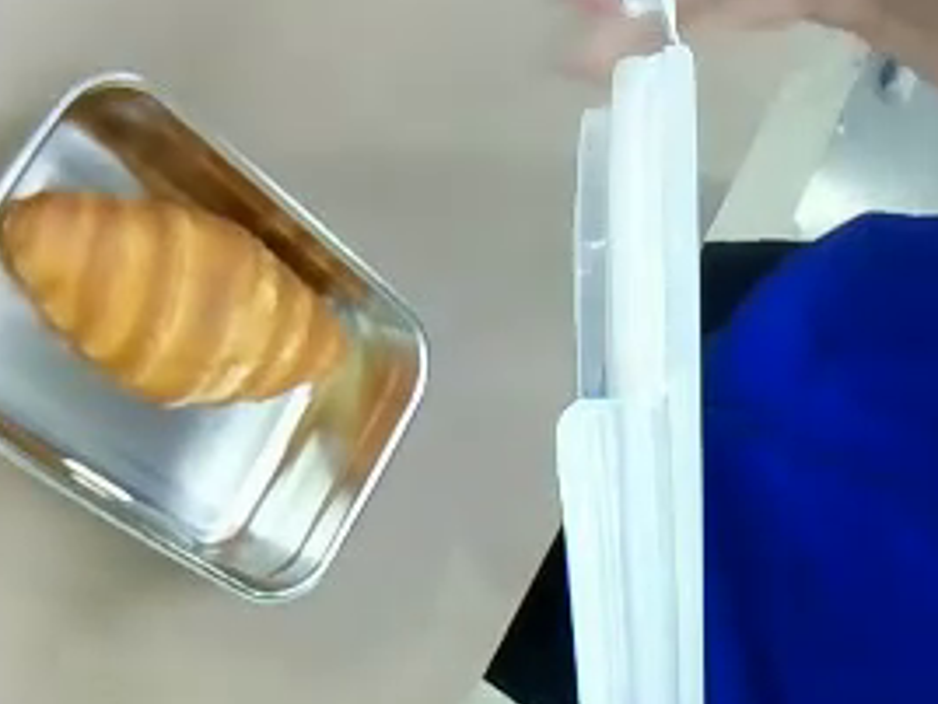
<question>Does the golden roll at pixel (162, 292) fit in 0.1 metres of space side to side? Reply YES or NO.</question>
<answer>YES.</answer>
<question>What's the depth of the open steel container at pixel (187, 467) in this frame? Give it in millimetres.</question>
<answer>486 millimetres.</answer>
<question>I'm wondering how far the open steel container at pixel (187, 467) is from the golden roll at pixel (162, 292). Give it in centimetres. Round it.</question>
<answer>9 centimetres.</answer>
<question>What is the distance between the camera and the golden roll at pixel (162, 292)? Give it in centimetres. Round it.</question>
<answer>42 centimetres.</answer>
